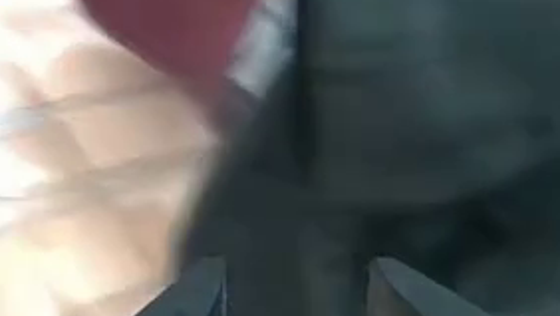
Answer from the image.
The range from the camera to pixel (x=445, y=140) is 210 mm.
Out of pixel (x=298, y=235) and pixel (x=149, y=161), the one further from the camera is pixel (x=149, y=161).
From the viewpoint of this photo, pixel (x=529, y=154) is 221 mm away.
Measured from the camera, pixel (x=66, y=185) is 317 mm away.
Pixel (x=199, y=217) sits 241 mm from the camera.
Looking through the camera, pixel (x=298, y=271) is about 240 mm away.
